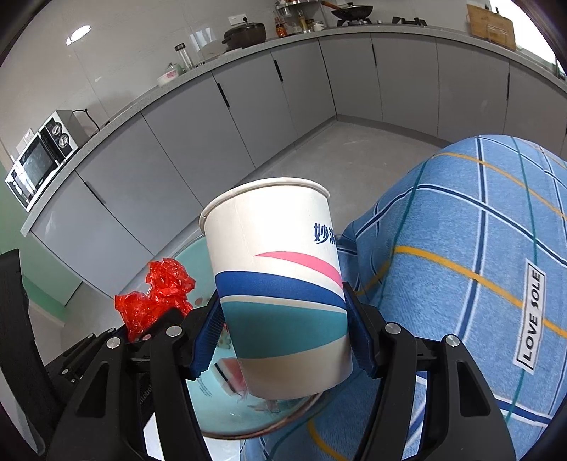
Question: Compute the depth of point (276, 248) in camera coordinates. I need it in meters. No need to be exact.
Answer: About 0.08 m.

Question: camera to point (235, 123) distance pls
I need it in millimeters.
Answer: Maybe 1052 mm.

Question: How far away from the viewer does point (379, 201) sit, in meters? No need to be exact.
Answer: I'd estimate 0.27 m.

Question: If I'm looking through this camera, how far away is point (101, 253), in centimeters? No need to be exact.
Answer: I'd say 83 cm.

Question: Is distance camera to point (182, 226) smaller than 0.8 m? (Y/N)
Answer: N

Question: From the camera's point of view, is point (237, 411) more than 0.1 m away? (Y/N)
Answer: Y

